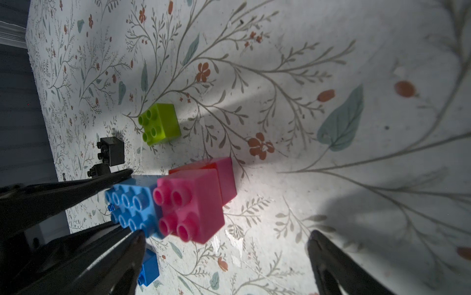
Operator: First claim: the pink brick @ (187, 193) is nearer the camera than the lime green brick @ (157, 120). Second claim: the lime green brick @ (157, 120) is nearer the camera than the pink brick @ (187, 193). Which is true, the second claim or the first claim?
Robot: the first claim
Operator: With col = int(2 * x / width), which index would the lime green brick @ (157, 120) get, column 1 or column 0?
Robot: column 0
